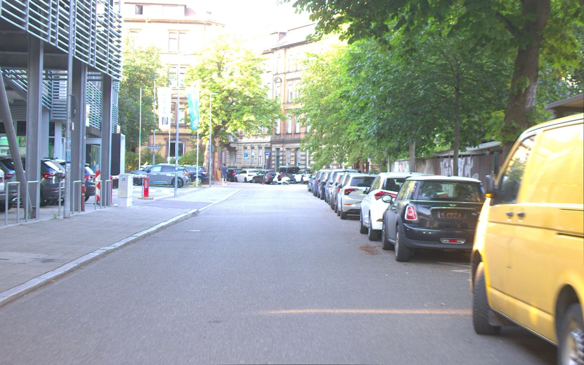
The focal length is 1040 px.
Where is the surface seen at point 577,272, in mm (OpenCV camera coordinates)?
(1847, 601, 6701)

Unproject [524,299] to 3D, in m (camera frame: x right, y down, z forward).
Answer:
(1.81, 0.93, 8.07)

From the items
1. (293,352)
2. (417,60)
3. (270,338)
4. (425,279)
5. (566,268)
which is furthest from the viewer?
(417,60)

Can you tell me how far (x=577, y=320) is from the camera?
6.78m

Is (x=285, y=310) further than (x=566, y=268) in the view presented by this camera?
Yes

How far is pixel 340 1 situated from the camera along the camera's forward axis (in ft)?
85.6

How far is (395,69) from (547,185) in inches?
1045

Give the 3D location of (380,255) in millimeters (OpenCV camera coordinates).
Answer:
(1570, 1314, 17994)

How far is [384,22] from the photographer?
27.4m

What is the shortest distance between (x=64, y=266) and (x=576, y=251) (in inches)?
371

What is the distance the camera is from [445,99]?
33021 mm

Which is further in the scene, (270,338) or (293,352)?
(270,338)

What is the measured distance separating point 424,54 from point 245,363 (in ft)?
72.2

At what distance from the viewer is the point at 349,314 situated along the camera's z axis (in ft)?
34.9

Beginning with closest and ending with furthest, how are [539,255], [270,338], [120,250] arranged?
1. [539,255]
2. [270,338]
3. [120,250]

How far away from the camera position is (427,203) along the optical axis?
16651mm

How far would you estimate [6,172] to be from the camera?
85.8ft

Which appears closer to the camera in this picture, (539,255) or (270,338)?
(539,255)

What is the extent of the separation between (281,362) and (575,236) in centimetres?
246

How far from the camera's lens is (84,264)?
49.5ft

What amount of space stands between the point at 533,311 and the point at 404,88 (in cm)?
2367

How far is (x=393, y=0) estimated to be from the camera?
2336 cm

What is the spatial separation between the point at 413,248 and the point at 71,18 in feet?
48.0
